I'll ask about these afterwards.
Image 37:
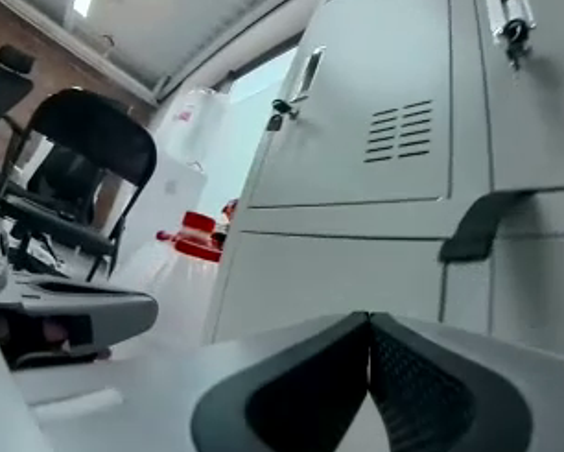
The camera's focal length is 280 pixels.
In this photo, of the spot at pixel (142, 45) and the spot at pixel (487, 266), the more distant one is the spot at pixel (142, 45).
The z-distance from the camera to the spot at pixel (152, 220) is 1.28 meters.
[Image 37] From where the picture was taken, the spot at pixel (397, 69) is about 0.25 meters away.
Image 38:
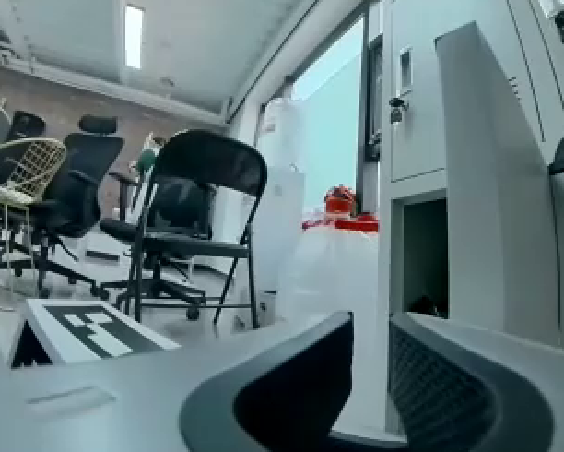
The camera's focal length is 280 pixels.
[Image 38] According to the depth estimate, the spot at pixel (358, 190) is 1.58 meters from the camera.
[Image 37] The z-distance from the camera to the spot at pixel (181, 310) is 0.44 meters.
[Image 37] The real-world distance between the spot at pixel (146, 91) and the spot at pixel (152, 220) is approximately 3.85 meters.
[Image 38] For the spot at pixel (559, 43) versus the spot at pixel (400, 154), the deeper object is the spot at pixel (400, 154).
